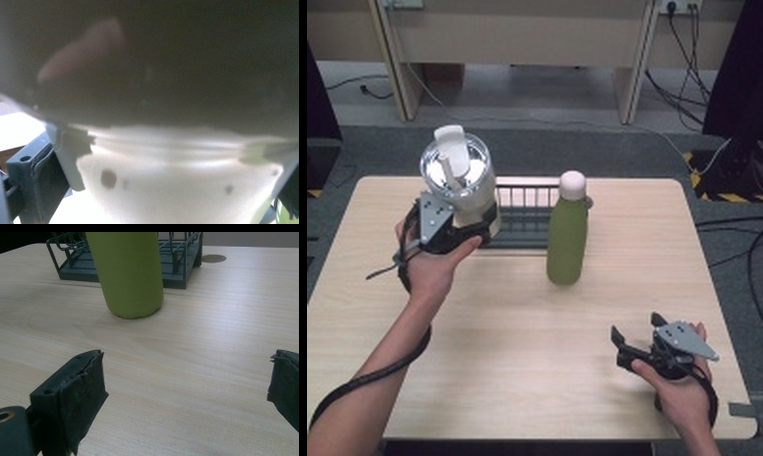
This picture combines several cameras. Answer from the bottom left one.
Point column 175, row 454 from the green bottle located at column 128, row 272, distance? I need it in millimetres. ~168 mm.
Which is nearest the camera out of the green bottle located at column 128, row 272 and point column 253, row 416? Point column 253, row 416.
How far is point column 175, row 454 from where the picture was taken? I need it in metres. ~0.12 m.
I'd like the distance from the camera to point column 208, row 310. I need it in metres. ~0.25 m.
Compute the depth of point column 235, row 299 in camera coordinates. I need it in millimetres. ~263 mm.
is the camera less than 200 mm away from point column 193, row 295 No.
